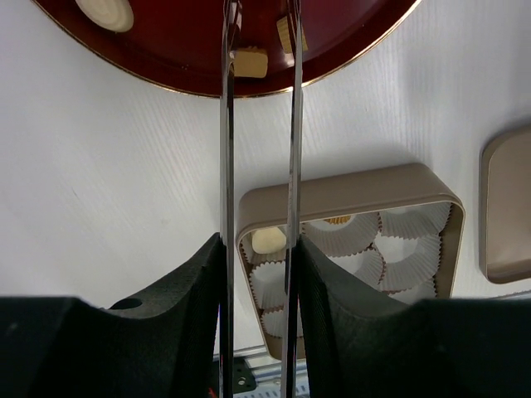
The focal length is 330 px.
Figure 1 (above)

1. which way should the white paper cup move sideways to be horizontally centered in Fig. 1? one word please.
left
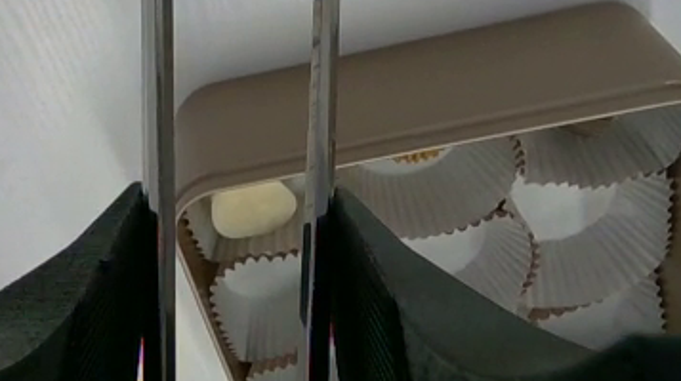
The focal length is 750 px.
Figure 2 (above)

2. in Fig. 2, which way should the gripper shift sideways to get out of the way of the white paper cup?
left
